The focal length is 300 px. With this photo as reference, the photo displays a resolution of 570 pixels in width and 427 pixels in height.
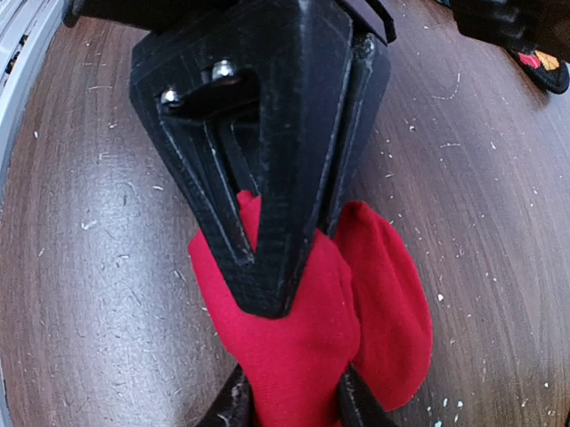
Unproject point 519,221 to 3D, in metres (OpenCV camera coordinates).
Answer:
(0.144, 0.006, 0.151)

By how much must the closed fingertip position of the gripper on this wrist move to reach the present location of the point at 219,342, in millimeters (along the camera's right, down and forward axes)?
(-27, -7, 8)

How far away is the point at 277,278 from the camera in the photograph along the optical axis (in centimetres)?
7.1

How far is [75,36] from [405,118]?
0.705 ft

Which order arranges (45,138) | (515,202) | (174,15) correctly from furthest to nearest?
(515,202), (45,138), (174,15)

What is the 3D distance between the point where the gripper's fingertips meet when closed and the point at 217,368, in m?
0.028

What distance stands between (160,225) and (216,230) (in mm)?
47

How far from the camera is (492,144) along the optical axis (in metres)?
0.170

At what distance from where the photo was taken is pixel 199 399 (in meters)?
0.091

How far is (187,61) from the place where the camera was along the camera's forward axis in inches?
2.43

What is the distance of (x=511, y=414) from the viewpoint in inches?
4.19

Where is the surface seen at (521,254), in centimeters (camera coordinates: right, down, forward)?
(13.8, 2.6, 14.2)

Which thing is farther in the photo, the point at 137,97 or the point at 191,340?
the point at 191,340

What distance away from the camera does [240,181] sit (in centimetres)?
8.5

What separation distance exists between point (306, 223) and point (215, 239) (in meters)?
0.025

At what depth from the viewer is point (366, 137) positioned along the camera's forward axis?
0.085 meters

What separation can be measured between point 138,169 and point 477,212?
0.172m

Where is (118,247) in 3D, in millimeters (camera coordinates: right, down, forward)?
(-67, 14, 105)

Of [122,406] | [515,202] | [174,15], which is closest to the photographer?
[174,15]

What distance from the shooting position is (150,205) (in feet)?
0.373

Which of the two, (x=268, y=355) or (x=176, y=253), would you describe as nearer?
(x=268, y=355)

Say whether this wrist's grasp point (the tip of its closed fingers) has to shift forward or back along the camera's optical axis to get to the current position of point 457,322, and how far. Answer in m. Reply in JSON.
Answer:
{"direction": "forward", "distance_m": 0.028}

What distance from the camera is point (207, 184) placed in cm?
7.7

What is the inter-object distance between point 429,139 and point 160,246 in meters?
0.148

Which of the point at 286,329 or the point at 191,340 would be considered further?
the point at 191,340

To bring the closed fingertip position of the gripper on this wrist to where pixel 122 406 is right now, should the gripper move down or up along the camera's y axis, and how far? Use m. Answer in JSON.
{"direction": "down", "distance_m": 0.017}
